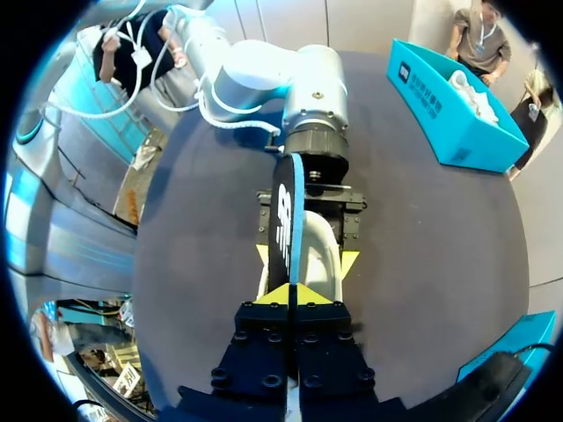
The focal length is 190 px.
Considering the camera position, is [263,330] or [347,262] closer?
[263,330]

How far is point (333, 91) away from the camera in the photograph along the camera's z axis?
21.0 cm

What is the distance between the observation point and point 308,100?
0.678 feet

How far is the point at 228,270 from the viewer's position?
0.255 m

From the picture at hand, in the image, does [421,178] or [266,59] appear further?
[421,178]

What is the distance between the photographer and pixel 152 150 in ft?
4.875

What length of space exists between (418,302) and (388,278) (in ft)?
0.221

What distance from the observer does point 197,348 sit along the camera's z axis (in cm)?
21.3

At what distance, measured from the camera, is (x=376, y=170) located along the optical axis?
11.25 inches

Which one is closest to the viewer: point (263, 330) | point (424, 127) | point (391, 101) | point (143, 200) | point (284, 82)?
point (263, 330)

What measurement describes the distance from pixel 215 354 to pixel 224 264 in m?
0.153

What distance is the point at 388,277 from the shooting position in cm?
22.6

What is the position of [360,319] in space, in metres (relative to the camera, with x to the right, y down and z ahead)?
(0.090, 0.140, 0.212)

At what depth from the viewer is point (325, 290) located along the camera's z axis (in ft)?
0.486

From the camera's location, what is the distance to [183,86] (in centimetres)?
71.0

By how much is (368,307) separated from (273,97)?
34.7cm

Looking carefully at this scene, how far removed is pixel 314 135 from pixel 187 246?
0.262 m

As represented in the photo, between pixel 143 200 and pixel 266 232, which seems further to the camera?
pixel 143 200

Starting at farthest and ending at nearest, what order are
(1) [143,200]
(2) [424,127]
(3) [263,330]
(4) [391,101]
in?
(1) [143,200] > (4) [391,101] > (2) [424,127] > (3) [263,330]

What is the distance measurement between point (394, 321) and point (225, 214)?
0.307 metres

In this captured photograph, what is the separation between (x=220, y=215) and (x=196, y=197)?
0.230ft

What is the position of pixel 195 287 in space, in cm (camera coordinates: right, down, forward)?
(-15.6, 11.4, 24.9)

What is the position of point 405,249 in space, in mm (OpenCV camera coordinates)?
(164, 48, 236)
